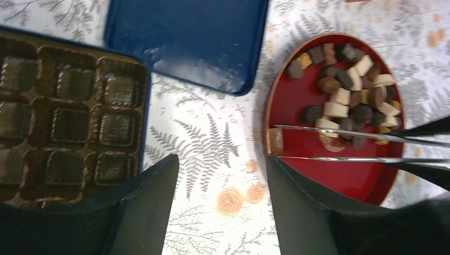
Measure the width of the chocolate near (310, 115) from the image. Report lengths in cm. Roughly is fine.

Somewhere near 3 cm.

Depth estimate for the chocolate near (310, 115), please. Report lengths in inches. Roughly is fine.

About 13 in from the camera.

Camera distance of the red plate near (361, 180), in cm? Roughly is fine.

Its depth is about 40 cm.

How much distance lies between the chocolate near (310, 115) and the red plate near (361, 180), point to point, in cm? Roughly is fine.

It comes to 17 cm.

